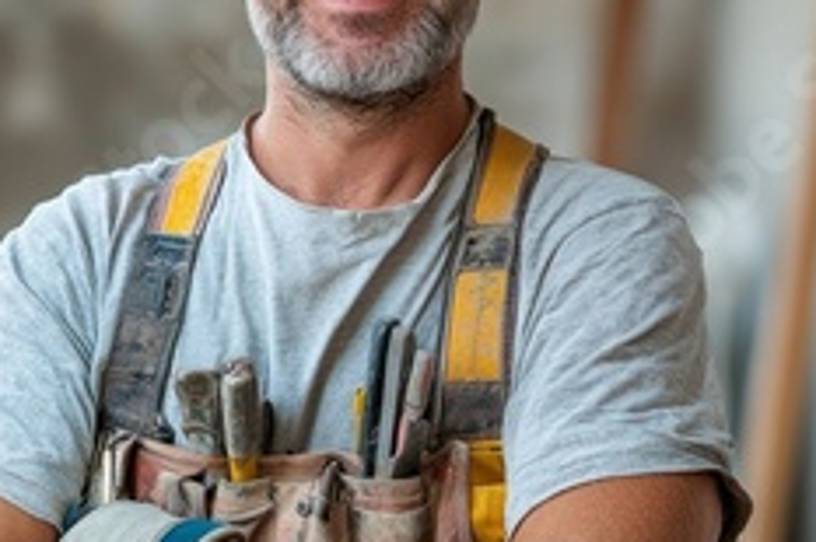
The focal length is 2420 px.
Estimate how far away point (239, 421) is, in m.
1.57
